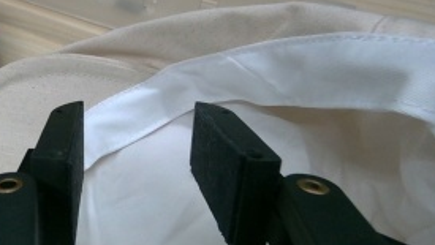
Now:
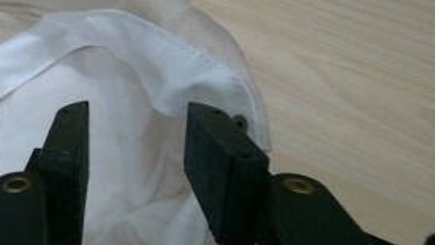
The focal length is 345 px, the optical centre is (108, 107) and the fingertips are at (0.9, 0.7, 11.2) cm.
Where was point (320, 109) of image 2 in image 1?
out of view
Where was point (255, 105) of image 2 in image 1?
out of view
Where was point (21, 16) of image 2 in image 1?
[139, 67]
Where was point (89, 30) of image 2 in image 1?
[224, 76]
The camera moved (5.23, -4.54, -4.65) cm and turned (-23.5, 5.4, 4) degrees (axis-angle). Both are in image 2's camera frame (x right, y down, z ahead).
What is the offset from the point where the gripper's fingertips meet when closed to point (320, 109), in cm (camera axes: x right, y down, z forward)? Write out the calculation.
Same point in image 1: out of view, so can't triangulate
Depth by eye ≈ 23.0 cm
Right of the camera = (x − centre x) × depth / focal length = (320 − 108) × 23.0 / 345 = 14.1 cm
Down from the camera = (y − centre y) × depth / focal length = (109 − 107) × 23.0 / 345 = 0.1 cm
Offset = (right, down, depth) − fingertips = (14.1, 0.1, 23.0) − (0.9, 0.7, 11.2) = (13.2, -0.6, 11.8) cm
Between the fingers? no
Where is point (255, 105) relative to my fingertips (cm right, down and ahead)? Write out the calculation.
Same point in image 1: out of view, so can't triangulate
Depth by eye ≈ 11.7 cm
Right of the camera = (x − centre x) × depth / focal length = (255 − 108) × 11.7 / 345 = 5.0 cm
Down from the camera = (y − centre y) × depth / focal length = (105 − 107) × 11.7 / 345 = -0.1 cm
Offset = (right, down, depth) − fingertips = (5.0, -0.1, 11.7) − (0.9, 0.7, 11.2) = (4.1, -0.8, 0.5) cm
Between the fingers? maybe
